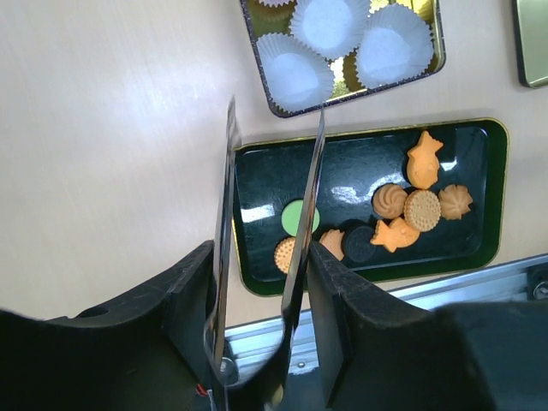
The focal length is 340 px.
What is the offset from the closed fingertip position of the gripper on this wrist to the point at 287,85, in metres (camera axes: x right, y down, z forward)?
(0.017, -0.139, 0.179)

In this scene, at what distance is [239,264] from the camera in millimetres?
389

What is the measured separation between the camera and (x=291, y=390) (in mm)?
468

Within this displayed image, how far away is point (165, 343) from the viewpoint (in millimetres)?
80

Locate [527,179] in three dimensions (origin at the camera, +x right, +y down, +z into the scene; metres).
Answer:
(0.306, -0.038, 0.405)

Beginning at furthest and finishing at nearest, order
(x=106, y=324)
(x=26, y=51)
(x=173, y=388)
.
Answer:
(x=26, y=51) → (x=173, y=388) → (x=106, y=324)

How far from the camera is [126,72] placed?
344mm

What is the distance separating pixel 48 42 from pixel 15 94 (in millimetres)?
65

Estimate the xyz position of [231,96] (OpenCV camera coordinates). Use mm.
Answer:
(-48, -122, 357)

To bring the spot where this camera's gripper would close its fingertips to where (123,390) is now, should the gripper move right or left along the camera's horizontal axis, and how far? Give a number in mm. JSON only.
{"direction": "left", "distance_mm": 23}

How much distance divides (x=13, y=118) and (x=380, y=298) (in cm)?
42.0

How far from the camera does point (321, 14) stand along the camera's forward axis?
31.5 cm

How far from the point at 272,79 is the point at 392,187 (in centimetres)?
18.0

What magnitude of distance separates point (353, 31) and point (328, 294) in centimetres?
30.8

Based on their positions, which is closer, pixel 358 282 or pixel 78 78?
pixel 358 282

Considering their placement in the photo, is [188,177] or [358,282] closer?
[358,282]

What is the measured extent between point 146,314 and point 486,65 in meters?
0.43

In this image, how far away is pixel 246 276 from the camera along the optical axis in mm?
401

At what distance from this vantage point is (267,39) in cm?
32.0

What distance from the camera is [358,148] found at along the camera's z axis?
0.38 metres

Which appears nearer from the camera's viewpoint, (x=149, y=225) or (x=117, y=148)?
(x=117, y=148)

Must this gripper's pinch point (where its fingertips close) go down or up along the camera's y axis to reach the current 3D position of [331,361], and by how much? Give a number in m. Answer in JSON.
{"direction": "down", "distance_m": 0.024}

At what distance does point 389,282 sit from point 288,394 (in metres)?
0.21

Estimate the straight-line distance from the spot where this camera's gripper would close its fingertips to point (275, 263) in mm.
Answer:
265

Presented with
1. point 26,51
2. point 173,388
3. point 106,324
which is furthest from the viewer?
point 26,51

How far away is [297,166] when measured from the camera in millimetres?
380

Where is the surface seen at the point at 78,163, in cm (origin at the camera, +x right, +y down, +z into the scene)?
(-21.8, -5.2, 36.6)
